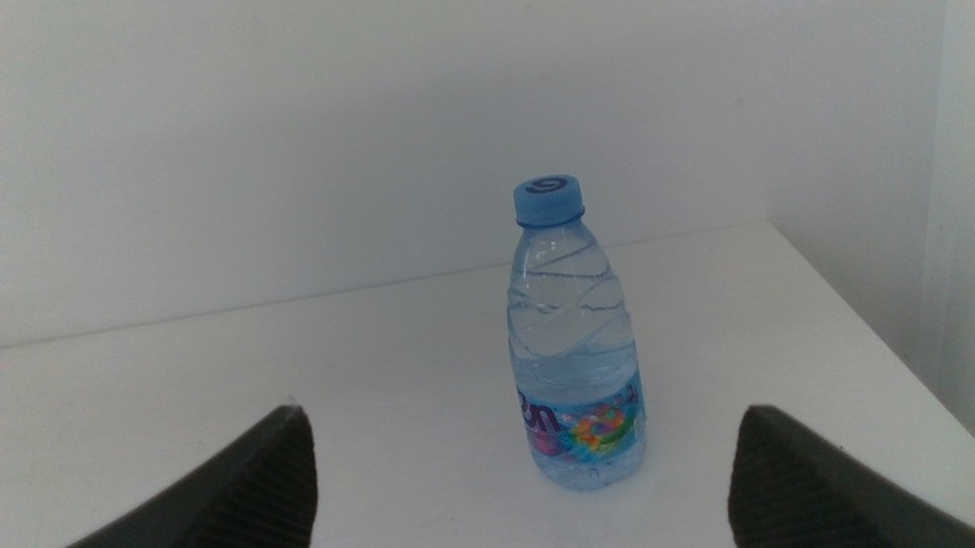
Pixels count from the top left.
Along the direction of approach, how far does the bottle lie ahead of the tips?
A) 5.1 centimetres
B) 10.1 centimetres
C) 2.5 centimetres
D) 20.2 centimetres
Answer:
D
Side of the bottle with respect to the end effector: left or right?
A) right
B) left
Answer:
A
